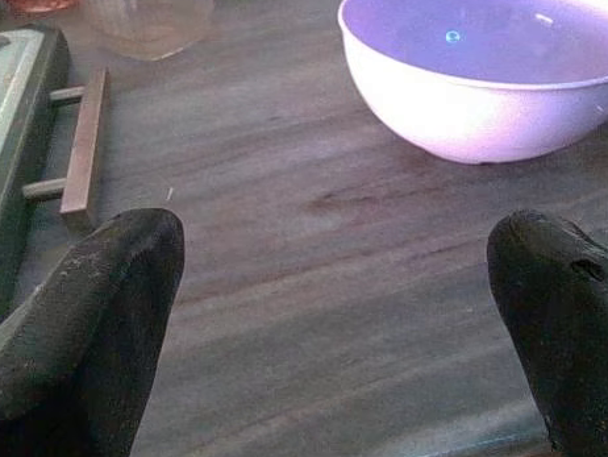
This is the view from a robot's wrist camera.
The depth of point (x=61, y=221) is 0.236 m.
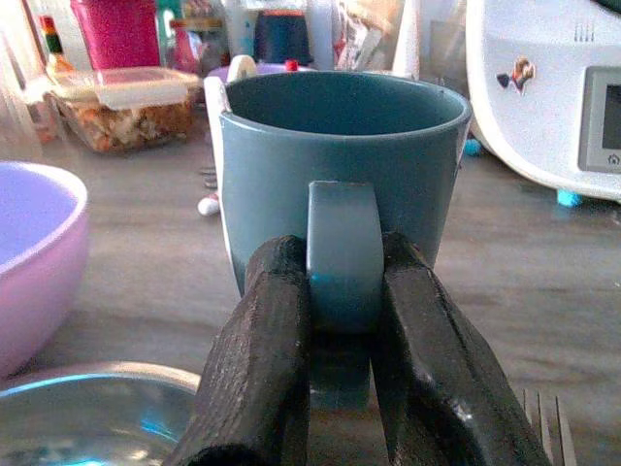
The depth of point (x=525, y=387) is 0.146 m.
